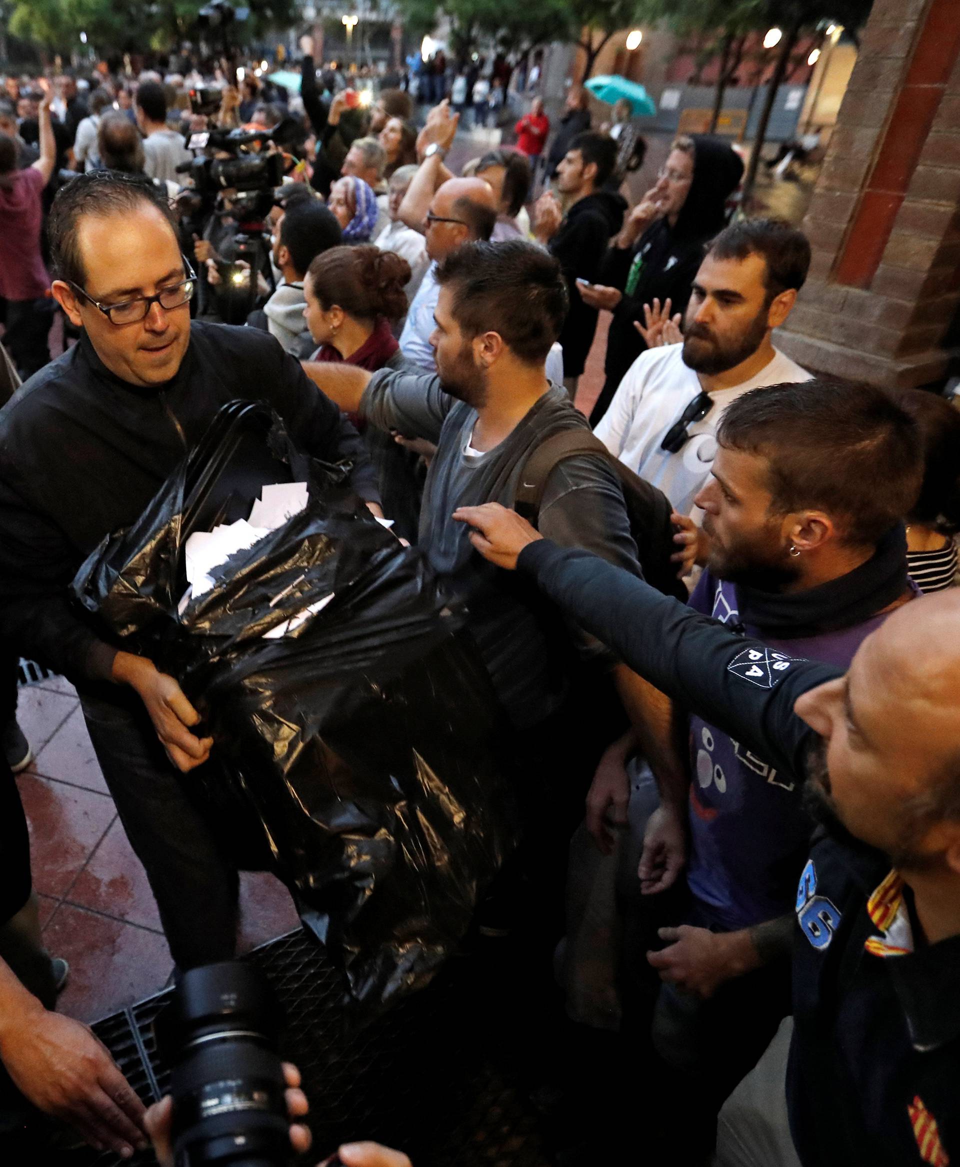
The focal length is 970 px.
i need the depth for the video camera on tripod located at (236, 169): The camera sees the video camera on tripod located at (236, 169) at a depth of 3.19 metres.
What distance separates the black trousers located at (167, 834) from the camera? As far as I can tell, the black trousers located at (167, 834) are 1.67 metres from the camera.
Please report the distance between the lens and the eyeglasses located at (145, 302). The z-distance from the camera to the eyeglasses located at (145, 302) is 1.52 metres.
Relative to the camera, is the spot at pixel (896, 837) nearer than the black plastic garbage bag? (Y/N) Y
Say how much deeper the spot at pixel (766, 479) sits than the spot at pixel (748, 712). The difference in camera distance, the spot at pixel (766, 479) minus the spot at pixel (748, 712), is 0.22 metres.
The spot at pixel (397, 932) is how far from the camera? The camera depth at the spot at pixel (397, 932) is 1.32 metres.
